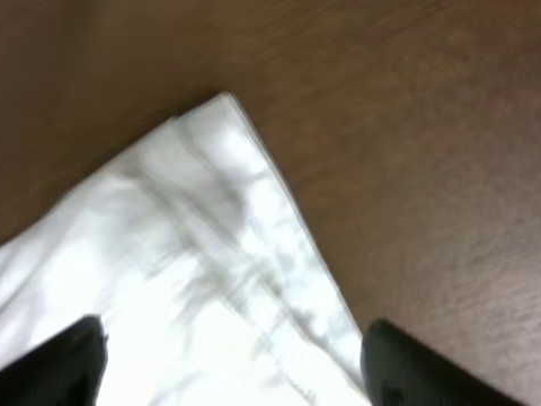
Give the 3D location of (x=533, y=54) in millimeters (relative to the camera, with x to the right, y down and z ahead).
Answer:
(99, -56, 148)

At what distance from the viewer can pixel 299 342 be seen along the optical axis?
0.17 meters

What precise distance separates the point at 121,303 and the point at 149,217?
0.05m

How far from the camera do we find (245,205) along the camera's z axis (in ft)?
0.55

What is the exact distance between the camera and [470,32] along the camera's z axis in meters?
0.15

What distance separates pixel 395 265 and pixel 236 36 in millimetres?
121

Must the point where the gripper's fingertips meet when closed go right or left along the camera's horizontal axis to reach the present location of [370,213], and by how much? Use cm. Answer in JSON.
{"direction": "right", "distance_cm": 5.2}

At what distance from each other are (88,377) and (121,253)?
0.333 feet

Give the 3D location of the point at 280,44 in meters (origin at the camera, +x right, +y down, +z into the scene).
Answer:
(0.004, -0.068, 0.158)

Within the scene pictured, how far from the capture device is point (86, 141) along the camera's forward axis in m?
0.17

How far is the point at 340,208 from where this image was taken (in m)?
0.16

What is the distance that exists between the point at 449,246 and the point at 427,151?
0.133 feet

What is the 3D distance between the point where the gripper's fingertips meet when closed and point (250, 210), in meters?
0.08

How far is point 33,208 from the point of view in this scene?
180 millimetres

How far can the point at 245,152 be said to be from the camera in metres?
0.16

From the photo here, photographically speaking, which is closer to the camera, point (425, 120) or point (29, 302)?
point (425, 120)

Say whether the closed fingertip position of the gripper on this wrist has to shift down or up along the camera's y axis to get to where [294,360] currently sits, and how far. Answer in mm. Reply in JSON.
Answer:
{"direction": "down", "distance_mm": 39}

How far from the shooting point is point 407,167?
158mm

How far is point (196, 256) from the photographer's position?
0.17 metres

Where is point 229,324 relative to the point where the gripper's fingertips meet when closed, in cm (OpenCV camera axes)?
(-1.0, 2.4, 8.0)

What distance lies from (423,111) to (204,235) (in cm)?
10.8

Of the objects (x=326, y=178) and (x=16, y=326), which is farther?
(x=16, y=326)

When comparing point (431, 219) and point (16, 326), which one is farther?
point (16, 326)

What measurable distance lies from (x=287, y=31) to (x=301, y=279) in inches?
4.27

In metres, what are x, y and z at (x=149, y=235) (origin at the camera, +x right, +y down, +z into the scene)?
(-0.059, 0.016, 0.174)
